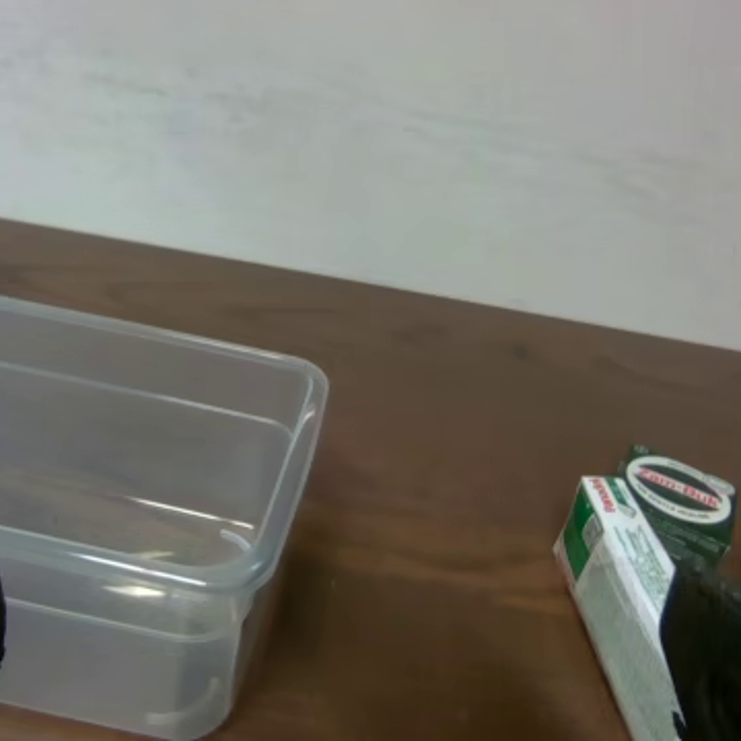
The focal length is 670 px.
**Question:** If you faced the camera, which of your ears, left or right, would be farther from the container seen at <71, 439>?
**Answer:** left

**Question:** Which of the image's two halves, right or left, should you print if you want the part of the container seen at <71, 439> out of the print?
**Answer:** right

